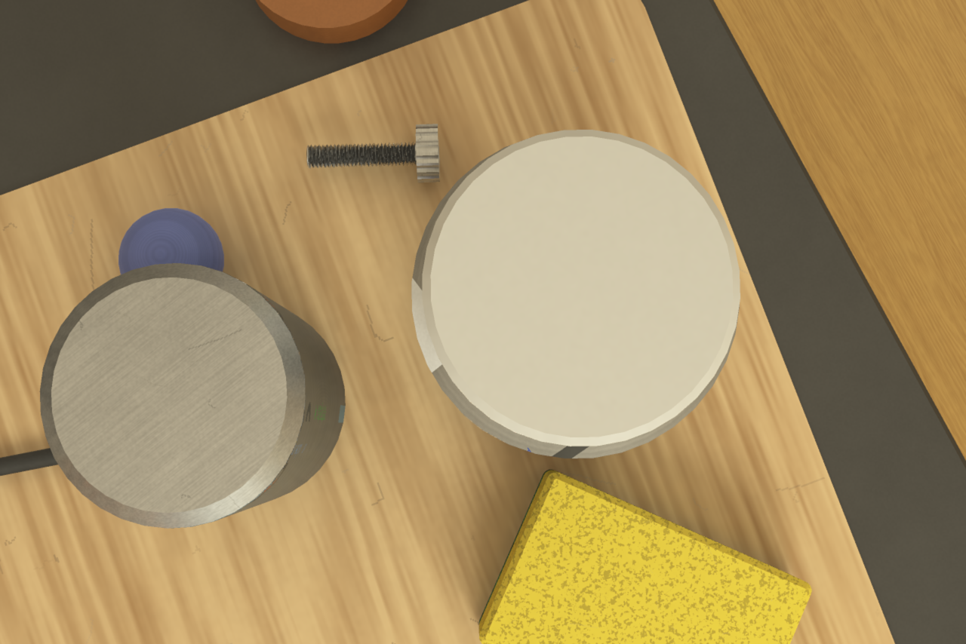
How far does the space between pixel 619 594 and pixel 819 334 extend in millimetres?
113

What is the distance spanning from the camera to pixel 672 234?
33.0cm

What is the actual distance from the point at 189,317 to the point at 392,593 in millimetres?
153

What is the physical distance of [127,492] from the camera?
355 millimetres

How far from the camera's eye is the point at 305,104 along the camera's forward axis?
0.486m

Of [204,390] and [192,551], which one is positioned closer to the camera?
[204,390]

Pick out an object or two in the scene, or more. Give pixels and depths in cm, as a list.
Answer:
- bolt (385,154): 47.2 cm
- sponge (630,579): 44.3 cm

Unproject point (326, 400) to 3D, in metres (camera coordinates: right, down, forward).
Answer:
(-0.045, 0.022, 0.412)

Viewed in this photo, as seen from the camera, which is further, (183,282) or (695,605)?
(695,605)

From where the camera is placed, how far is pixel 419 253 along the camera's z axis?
1.143 feet

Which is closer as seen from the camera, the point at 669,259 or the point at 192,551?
the point at 669,259

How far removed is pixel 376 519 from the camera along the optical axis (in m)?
0.476

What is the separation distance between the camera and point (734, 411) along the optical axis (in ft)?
1.573

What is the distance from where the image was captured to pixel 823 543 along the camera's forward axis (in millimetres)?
477

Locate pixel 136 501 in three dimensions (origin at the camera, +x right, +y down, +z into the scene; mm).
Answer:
(-85, 44, 355)

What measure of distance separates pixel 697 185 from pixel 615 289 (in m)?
0.031

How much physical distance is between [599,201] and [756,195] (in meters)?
0.170

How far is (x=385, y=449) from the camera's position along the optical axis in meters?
0.478
